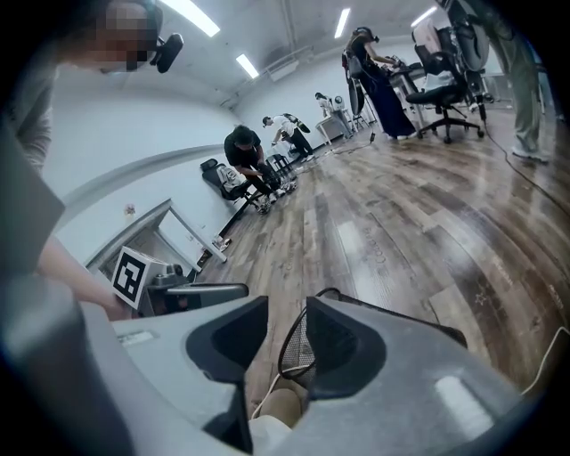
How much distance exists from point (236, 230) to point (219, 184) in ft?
2.982

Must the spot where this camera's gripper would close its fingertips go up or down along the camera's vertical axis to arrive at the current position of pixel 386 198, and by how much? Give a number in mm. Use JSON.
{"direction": "up", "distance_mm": 226}

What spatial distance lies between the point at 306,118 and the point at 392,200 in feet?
15.558

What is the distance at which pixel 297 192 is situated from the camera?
1.618m

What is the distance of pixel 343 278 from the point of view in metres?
0.460

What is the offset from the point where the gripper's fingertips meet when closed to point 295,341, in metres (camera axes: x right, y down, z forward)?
(0.036, 0.316, 0.259)

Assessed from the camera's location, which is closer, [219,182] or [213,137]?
[219,182]

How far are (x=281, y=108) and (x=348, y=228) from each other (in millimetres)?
5123

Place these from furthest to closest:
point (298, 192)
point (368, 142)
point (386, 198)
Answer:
point (368, 142), point (298, 192), point (386, 198)

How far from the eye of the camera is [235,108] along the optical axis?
3.839 metres

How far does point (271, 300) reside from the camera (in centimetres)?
56.8

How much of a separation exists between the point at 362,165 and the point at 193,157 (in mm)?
2657

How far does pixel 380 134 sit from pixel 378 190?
2054 millimetres

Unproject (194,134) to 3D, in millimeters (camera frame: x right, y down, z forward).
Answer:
(-1783, -1852, 1997)

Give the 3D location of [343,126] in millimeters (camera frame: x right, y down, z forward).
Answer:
(1632, -2925, 3139)

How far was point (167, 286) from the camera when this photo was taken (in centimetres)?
14.7

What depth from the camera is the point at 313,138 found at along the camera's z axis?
13.491ft

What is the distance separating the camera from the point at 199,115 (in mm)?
2274

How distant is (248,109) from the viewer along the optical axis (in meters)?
3.825

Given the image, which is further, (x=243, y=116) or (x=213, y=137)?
(x=243, y=116)

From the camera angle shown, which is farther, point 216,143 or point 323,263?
point 216,143

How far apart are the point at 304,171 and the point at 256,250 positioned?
6.514ft

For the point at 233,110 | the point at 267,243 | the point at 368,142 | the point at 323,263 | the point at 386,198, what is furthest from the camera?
the point at 233,110

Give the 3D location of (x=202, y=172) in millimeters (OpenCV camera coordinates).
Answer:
(-1494, -1015, 2079)

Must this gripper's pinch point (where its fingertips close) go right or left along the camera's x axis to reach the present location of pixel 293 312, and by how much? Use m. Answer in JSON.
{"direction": "right", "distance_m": 0.034}

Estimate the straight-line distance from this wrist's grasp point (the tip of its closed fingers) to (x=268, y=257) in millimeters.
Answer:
770

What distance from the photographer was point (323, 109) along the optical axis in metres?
3.262
